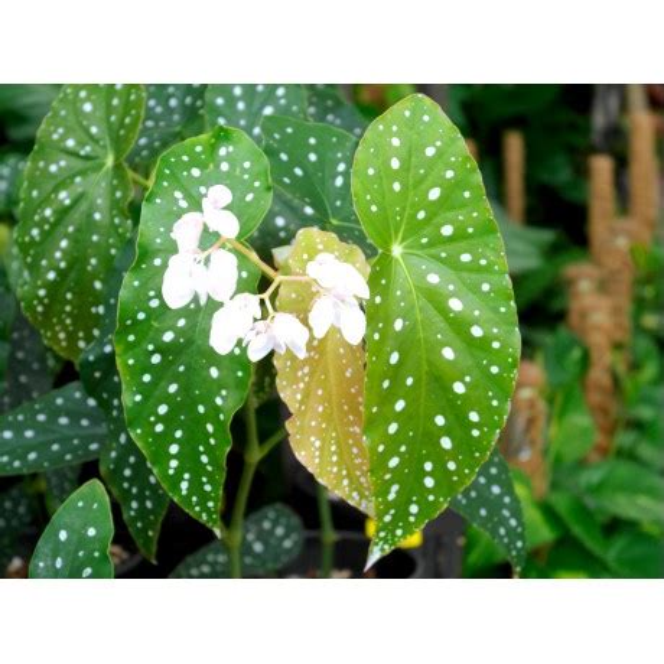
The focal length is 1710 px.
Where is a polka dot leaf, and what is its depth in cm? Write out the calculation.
Location: (430, 316)
Opposite edges: (422, 95), (435, 516)
Span in pixels = √((435 − 422)² + (516 − 95)²) = 421 px
True span ≈ 15.1 cm
Depth = focal length × true span / span in pixels = 1710 × 15.1 / 421 = 61.3 cm
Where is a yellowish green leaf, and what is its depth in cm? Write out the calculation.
Location: (324, 381)
Opposite edges: (306, 228), (341, 497)
Span in pixels = √((341 − 306)² + (497 − 228)²) = 271 px
True span ≈ 10.1 cm
Depth = focal length × true span / span in pixels = 1710 × 10.1 / 271 = 63.7 cm
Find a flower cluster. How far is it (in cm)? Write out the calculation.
Location: (249, 305)
Opposite edges: (175, 254), (363, 335)
Span in pixels = √((363 − 175)² + (335 − 254)²) = 205 px
True span ≈ 7.1 cm
Depth = focal length × true span / span in pixels = 1710 × 7.1 / 205 = 59.2 cm
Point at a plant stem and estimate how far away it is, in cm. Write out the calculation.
Location: (243, 488)
Opposite edges: (233, 576), (251, 391)
Span in pixels = √((251 − 233)² + (576 − 391)²) = 186 px
True span ≈ 8.2 cm
Depth = focal length × true span / span in pixels = 1710 × 8.2 / 186 = 75.4 cm
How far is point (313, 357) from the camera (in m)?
0.63
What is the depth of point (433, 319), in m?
0.61
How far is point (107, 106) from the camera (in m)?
0.74
